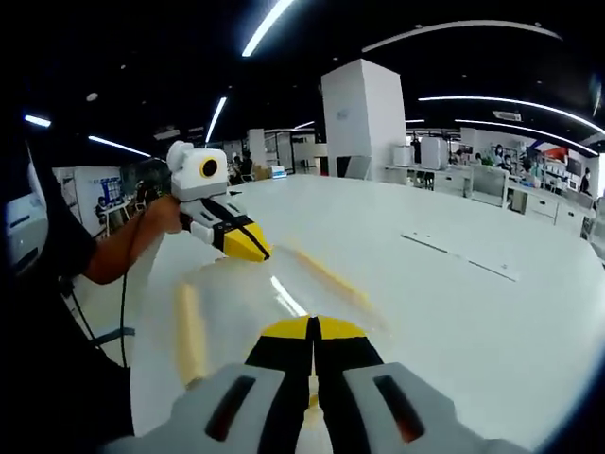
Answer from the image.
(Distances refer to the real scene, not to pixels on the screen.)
- the point at [230, 148] distance from the point at [297, 188]: 5.6 meters.
- depth at the point at [398, 142]: 3.1 meters.
- far object the point at [265, 62] vs the point at [230, 148]: The point at [230, 148].
- distance between the point at [265, 62] and the point at [400, 75]: 2.6 meters.
- the point at [447, 188] depth: 1.9 meters.
- the point at [400, 75] rearward offset from the point at [221, 218]: 2.6 meters.
